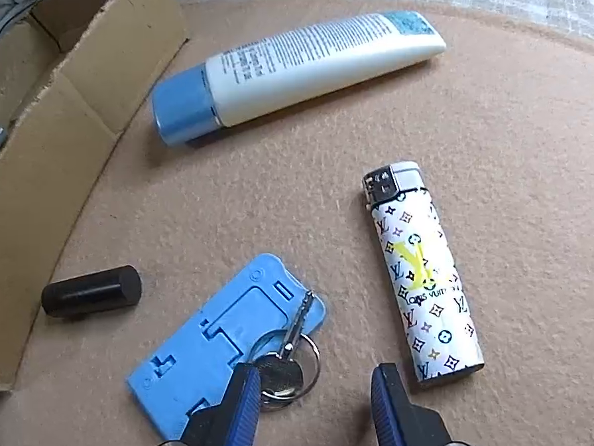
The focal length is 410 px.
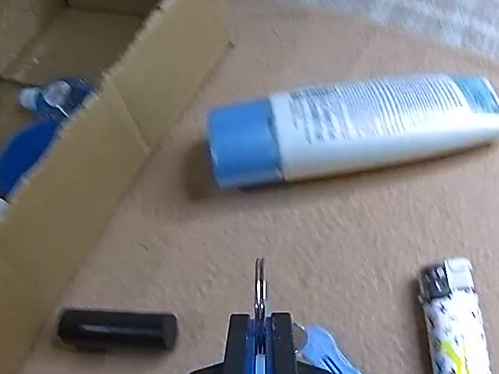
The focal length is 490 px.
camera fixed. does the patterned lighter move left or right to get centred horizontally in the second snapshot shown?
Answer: Left.
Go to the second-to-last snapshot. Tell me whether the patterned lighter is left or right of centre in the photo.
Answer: Right.
